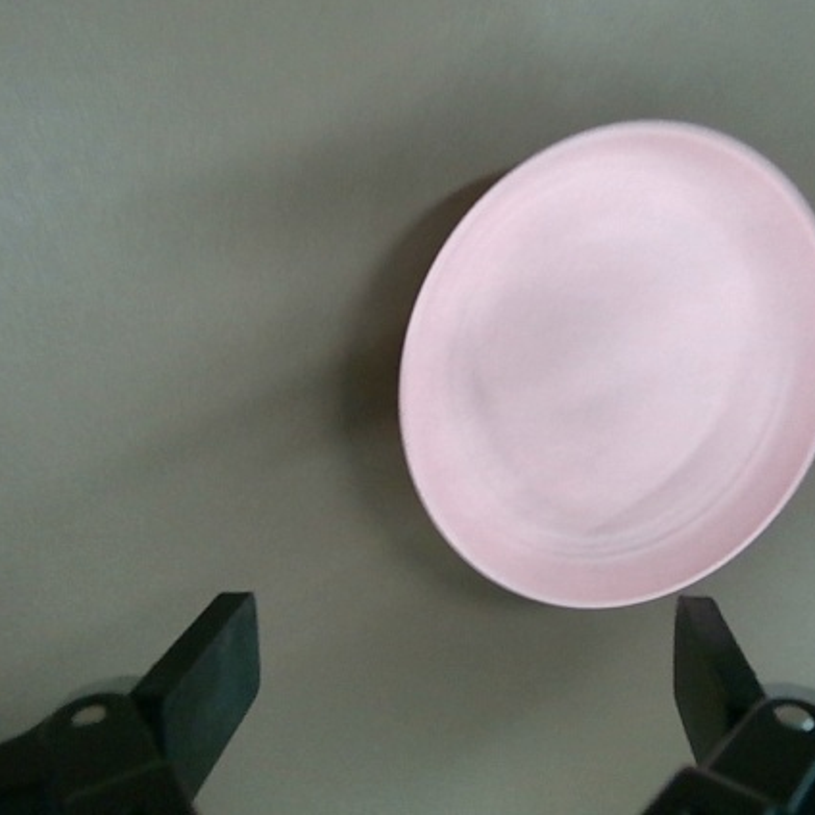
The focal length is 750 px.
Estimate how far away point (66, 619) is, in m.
0.26
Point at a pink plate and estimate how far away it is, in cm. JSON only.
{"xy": [623, 352], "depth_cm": 31.6}
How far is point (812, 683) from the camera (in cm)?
40.6
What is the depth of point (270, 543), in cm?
28.2
